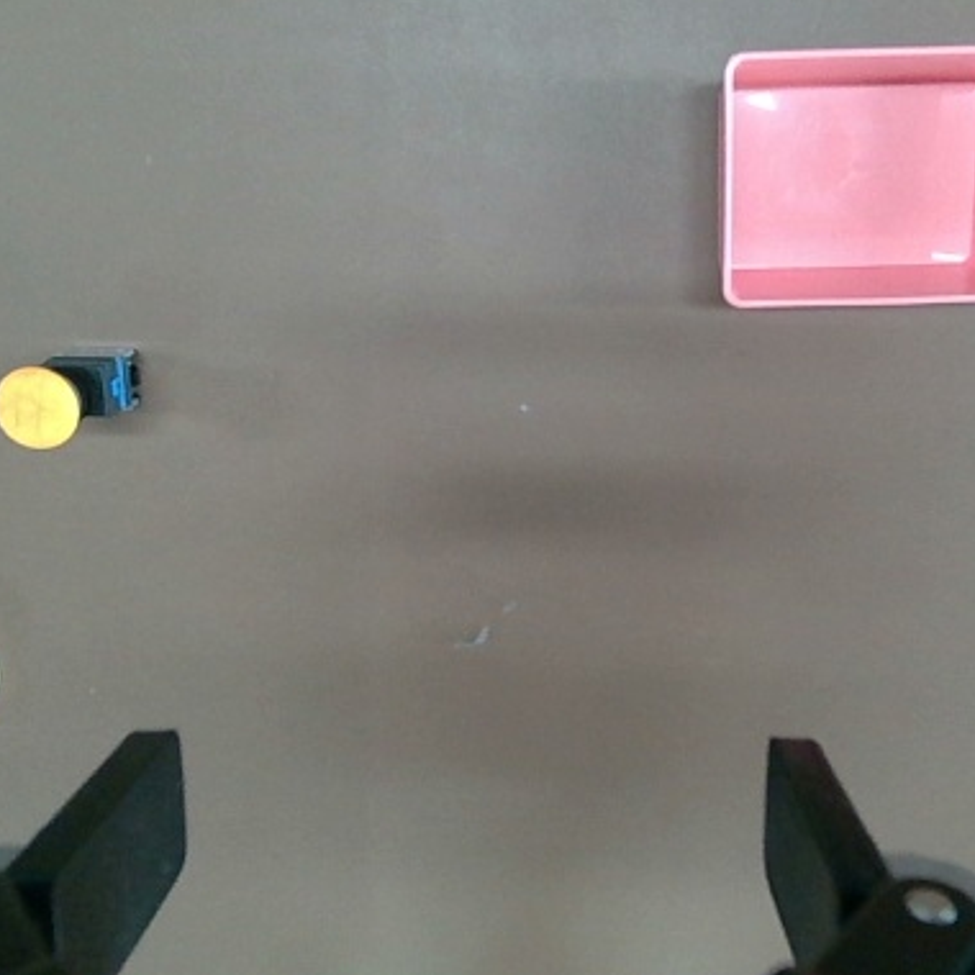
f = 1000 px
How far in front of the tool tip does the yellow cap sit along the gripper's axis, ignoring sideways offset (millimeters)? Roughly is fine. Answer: 298 mm
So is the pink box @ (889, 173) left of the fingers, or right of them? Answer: right
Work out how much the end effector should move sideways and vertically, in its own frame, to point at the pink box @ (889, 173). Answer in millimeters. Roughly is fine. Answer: 184 mm right, then 135 mm up
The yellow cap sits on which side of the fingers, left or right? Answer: left
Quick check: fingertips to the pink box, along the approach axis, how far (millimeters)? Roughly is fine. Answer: 351 mm
